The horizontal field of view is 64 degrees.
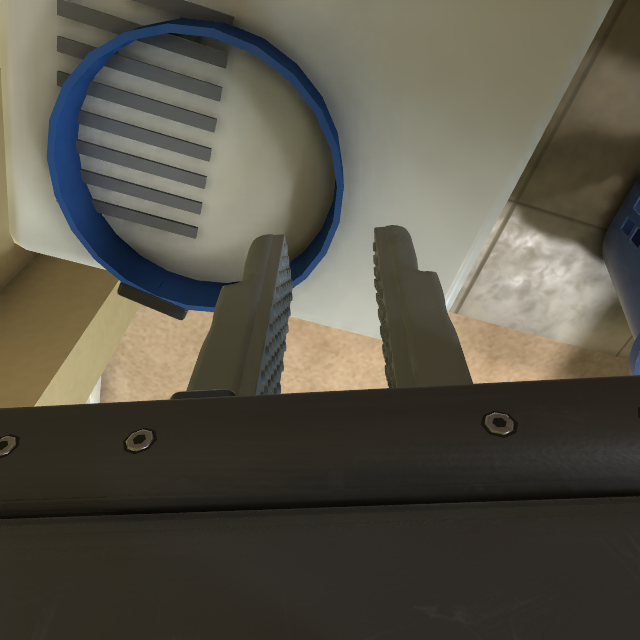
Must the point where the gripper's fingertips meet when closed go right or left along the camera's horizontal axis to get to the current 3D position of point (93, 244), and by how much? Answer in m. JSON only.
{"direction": "left", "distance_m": 0.113}

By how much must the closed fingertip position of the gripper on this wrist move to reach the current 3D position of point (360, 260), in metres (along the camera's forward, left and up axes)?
(0.113, -0.018, 0.012)

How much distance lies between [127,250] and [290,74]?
0.13m

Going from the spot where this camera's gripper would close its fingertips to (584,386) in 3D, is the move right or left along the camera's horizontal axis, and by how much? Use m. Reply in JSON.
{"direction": "right", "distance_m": 0.035}

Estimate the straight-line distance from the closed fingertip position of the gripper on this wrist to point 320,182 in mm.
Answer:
101

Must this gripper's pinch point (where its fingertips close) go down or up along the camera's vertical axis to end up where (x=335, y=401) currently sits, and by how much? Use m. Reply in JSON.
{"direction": "down", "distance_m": 0.032}

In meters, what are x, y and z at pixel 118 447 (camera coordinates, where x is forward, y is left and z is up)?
(0.073, 0.029, -0.018)

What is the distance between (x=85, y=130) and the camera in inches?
9.44

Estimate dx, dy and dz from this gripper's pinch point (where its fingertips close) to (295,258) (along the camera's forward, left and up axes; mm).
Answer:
(112, 17, 13)

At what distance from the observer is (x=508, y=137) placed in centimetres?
23.8

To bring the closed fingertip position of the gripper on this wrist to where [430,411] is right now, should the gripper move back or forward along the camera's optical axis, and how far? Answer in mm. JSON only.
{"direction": "back", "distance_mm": 89}

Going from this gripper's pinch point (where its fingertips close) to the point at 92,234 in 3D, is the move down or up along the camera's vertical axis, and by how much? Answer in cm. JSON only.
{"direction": "up", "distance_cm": 2.2}

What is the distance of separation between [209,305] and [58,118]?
0.10 metres

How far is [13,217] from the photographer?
0.878ft

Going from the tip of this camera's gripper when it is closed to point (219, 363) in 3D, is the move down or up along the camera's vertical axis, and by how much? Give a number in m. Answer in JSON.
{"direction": "down", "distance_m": 0.028}

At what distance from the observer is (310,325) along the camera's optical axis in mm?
950

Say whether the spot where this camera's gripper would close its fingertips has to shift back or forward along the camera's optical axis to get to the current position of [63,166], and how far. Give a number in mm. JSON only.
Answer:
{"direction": "forward", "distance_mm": 69}

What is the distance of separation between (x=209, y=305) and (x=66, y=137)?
3.90 inches

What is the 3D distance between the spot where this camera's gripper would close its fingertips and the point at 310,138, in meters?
0.10

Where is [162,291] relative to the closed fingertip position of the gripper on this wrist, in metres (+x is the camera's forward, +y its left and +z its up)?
(0.103, 0.085, -0.005)
